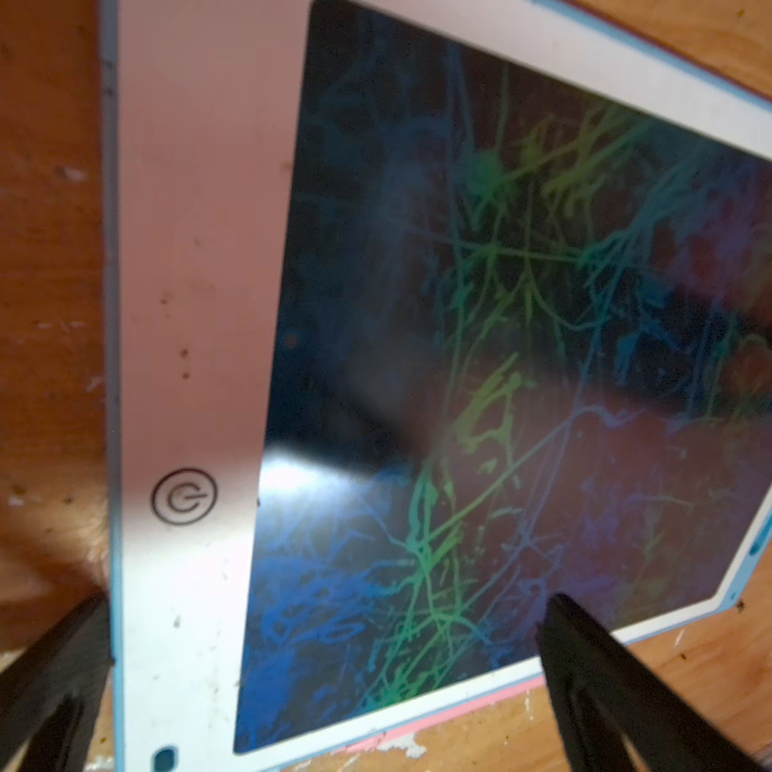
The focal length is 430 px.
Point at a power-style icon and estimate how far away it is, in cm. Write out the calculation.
Pixel: (186, 491)
Edge pixels: (162, 518), (207, 473)
Apparent size = √((207 - 162)² + (518 - 473)²) = 64 px
Real size ≈ 1.3 cm
Distance = focal length × real size / apparent size = 430 × 1.3 / 64 = 8.7 cm
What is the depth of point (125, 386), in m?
0.077
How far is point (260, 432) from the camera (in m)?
0.090
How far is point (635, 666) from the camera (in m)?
0.072
